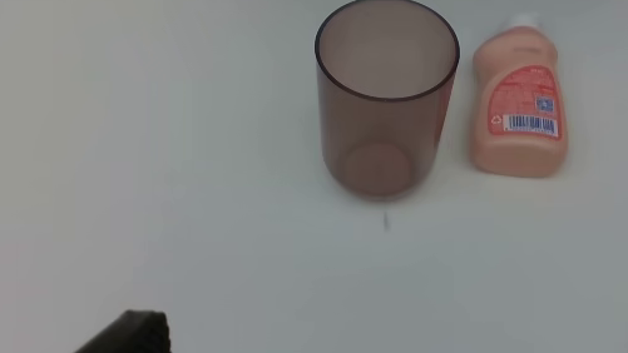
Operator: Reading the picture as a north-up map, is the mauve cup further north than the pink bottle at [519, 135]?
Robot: yes
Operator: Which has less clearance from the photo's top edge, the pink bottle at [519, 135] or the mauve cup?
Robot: the mauve cup
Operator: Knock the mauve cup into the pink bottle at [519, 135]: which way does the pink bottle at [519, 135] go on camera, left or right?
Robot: right
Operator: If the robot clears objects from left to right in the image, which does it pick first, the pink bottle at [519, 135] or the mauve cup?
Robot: the mauve cup
